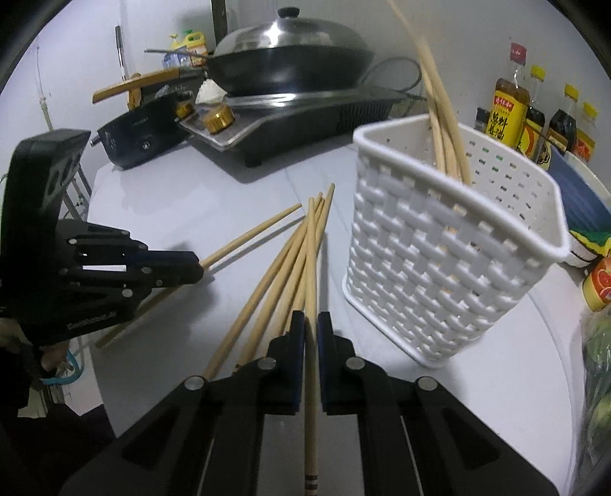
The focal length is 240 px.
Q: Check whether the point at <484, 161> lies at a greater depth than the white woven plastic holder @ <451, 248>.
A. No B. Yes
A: B. Yes
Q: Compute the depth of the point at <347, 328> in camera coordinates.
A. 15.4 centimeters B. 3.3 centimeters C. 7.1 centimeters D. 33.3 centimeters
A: A. 15.4 centimeters
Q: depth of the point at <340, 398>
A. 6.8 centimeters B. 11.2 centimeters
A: A. 6.8 centimeters
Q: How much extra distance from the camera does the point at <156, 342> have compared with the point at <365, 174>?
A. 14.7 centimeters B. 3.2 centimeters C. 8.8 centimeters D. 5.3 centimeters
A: D. 5.3 centimeters
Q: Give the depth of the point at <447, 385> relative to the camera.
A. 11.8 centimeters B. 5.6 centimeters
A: A. 11.8 centimeters
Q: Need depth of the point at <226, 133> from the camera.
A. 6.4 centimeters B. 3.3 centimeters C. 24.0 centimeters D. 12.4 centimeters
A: C. 24.0 centimeters
